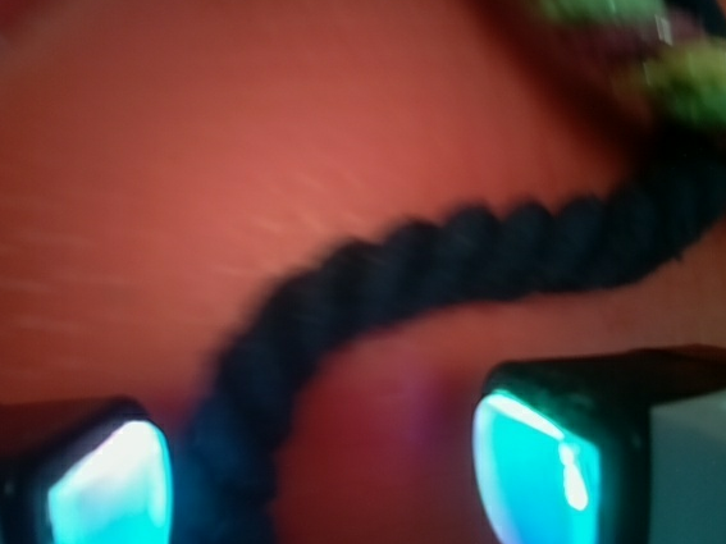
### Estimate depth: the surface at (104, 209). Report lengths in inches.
3.3 in.

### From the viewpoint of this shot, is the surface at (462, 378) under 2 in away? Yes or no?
No.

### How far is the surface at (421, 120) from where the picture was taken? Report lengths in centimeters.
9.9 cm.

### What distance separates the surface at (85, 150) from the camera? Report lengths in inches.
3.3 in.

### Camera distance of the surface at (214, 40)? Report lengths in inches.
3.7 in.

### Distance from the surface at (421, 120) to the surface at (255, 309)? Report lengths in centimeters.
5.8 cm.

